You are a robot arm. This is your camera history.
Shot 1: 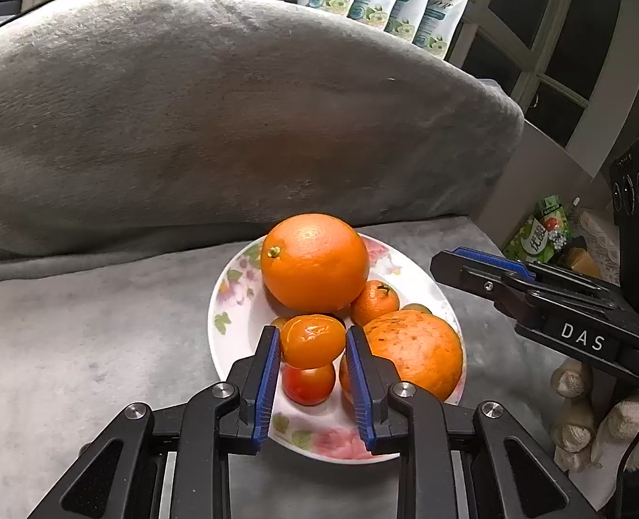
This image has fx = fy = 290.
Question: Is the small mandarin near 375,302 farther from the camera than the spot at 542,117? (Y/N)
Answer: N

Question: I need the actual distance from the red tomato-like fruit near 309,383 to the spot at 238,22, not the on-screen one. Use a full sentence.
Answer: The estimated distance from the spot at 238,22 to the red tomato-like fruit near 309,383 is 8.3 in.

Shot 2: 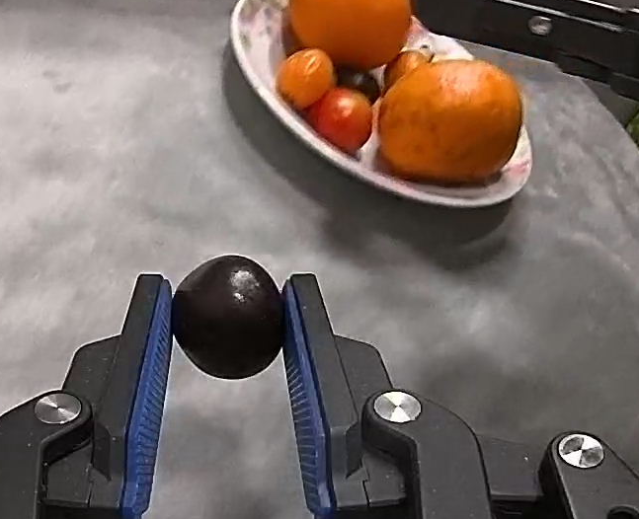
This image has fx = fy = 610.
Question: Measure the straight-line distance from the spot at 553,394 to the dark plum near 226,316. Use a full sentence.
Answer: A string stretched from the spot at 553,394 to the dark plum near 226,316 would measure 7.6 in.

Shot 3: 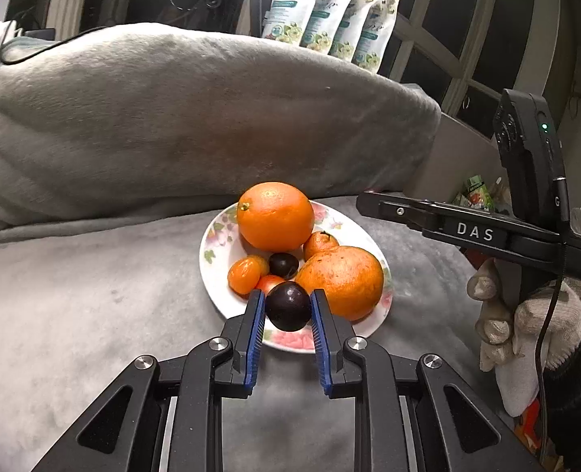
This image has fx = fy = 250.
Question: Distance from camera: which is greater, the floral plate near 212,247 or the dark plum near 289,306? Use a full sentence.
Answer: Between the floral plate near 212,247 and the dark plum near 289,306, the more distant from the lens is the floral plate.

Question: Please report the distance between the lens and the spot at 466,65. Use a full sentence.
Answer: The range from the camera to the spot at 466,65 is 45.6 in.

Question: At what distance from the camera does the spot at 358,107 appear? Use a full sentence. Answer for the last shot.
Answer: Looking through the camera, the spot at 358,107 is about 10.9 in away.

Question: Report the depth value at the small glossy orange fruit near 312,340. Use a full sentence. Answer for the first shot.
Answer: The distance from the camera to the small glossy orange fruit near 312,340 is 4.4 in.

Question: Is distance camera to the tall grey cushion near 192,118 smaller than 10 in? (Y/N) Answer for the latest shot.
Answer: Y

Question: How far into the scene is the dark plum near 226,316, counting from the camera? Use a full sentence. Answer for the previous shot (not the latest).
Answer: The z-distance from the camera to the dark plum near 226,316 is 4.5 in.

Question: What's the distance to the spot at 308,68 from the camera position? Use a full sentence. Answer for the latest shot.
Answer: Looking through the camera, the spot at 308,68 is about 8.4 in away.

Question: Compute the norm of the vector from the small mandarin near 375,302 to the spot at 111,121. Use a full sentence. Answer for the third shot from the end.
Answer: A straight line from the small mandarin near 375,302 to the spot at 111,121 would be 8.0 in long.

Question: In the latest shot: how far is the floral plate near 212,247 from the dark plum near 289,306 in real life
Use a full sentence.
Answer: The distance from the dark plum near 289,306 to the floral plate near 212,247 is 4.6 in.

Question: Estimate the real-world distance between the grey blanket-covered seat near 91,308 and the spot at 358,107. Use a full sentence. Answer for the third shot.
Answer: Taking depth into account, the grey blanket-covered seat near 91,308 and the spot at 358,107 are 14.2 in apart.

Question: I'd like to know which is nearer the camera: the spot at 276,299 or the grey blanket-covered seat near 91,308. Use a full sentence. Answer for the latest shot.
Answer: Between the spot at 276,299 and the grey blanket-covered seat near 91,308, the one closer to the camera is the spot at 276,299.

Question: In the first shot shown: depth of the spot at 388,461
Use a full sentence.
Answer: The spot at 388,461 appears at a camera distance of 5.9 in.

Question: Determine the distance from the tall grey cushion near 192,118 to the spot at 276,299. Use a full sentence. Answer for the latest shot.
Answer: The actual distance between the tall grey cushion near 192,118 and the spot at 276,299 is close to 6.7 in.

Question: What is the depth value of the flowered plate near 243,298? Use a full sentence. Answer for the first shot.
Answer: The flowered plate near 243,298 sits 7.3 in from the camera.

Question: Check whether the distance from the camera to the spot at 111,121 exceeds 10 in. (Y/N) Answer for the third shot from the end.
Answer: N

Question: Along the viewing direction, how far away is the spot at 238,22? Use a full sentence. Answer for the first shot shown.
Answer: The picture puts the spot at 238,22 at a depth of 4.8 in.

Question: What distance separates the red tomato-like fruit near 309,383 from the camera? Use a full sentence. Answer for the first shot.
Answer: Relative to the camera, the red tomato-like fruit near 309,383 sits at a depth of 5.9 in.

